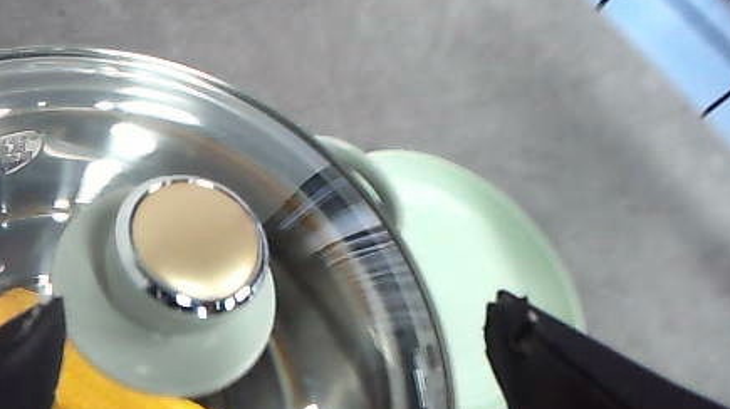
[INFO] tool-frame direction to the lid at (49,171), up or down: down
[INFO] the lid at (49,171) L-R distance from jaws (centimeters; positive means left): 10
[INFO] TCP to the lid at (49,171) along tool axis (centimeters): 19
